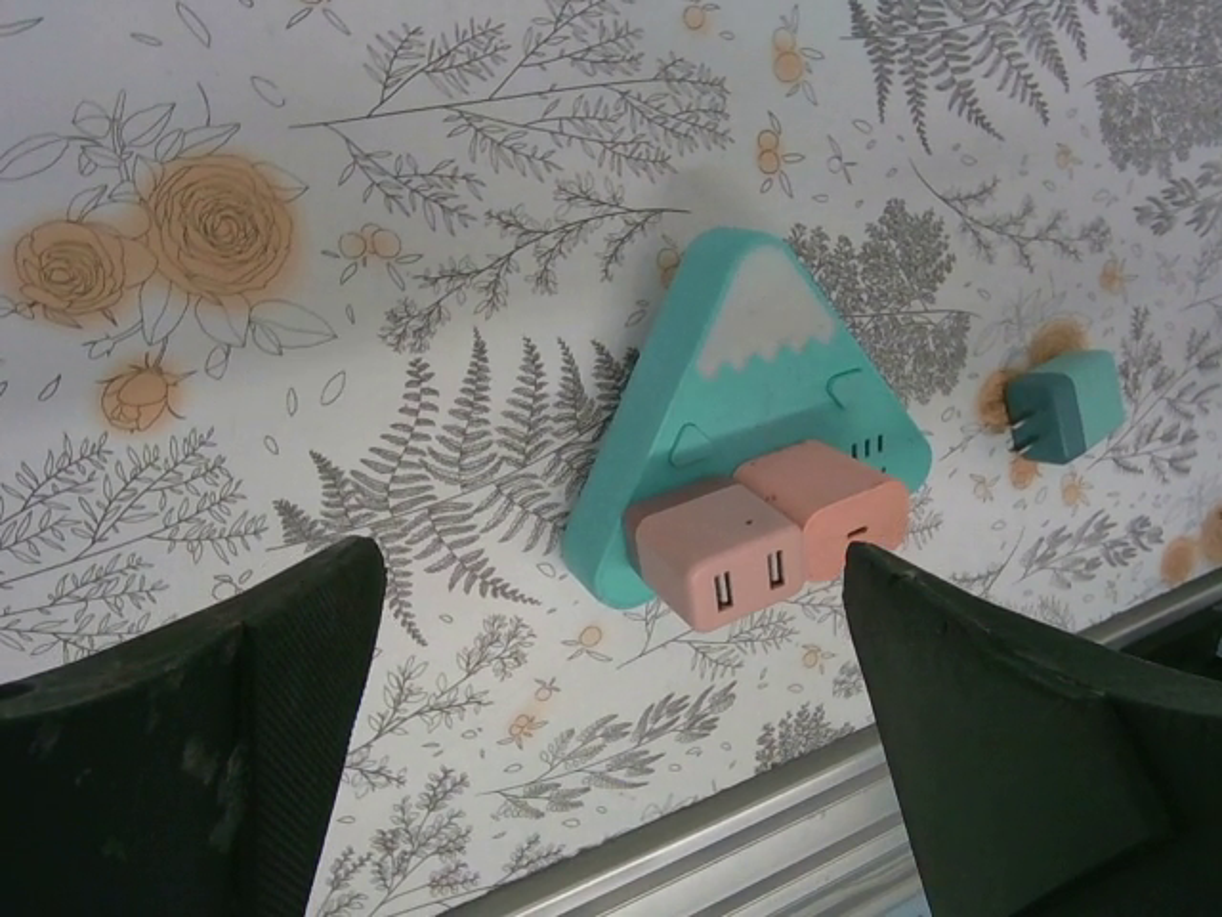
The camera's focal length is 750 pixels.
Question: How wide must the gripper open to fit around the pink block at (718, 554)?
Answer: 4.7 cm

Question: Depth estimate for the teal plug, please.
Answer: 33.6 cm

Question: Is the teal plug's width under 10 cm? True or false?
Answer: True

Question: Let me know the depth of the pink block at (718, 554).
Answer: 21.2 cm

